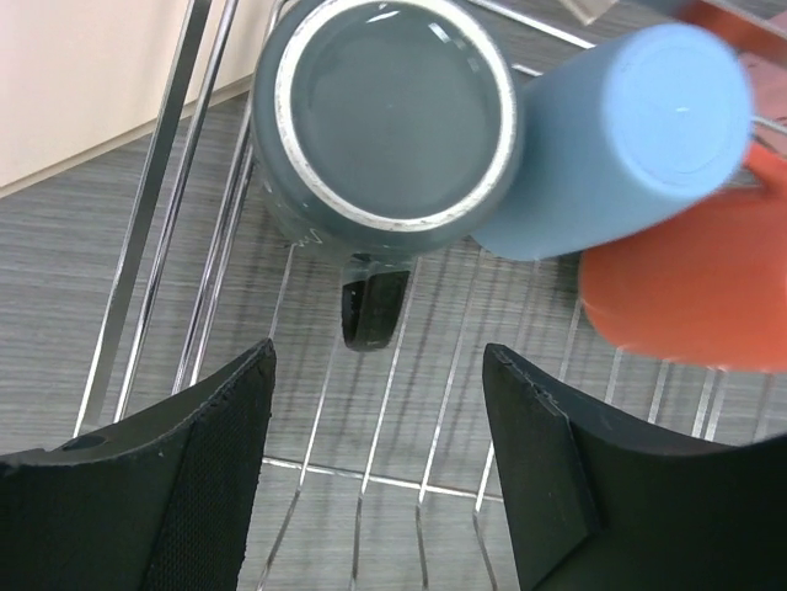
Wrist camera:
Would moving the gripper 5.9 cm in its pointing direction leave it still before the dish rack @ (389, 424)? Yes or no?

no

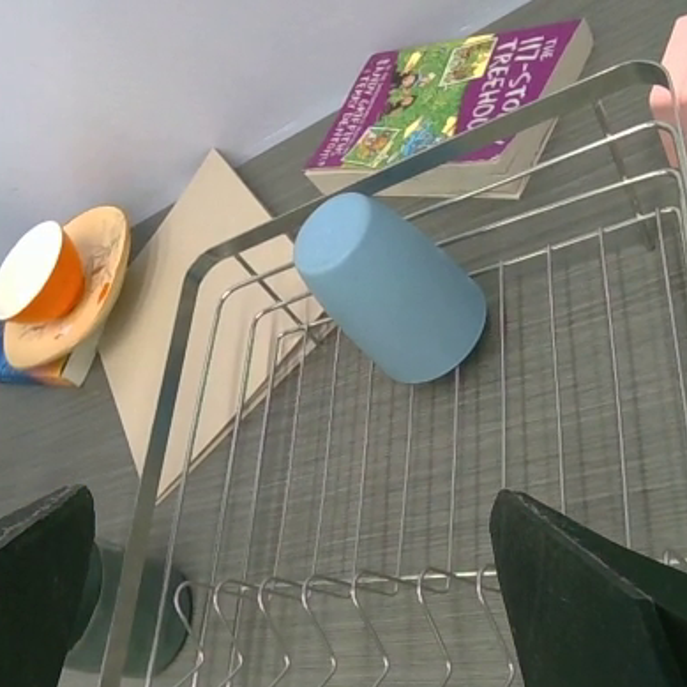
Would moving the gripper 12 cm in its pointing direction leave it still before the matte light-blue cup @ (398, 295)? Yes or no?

yes

